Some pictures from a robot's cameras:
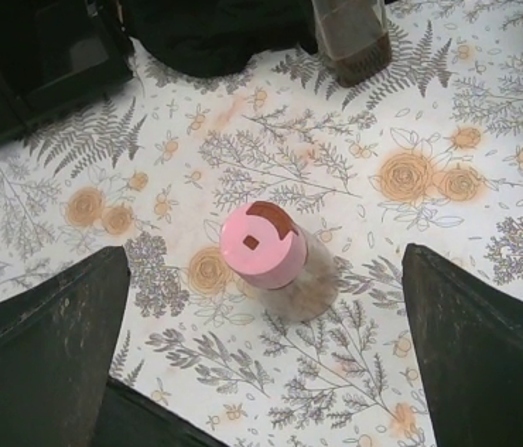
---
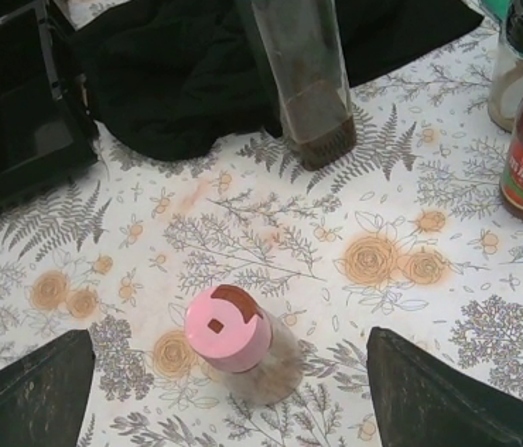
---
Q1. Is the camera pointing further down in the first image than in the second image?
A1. yes

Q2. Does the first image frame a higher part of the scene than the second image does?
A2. no

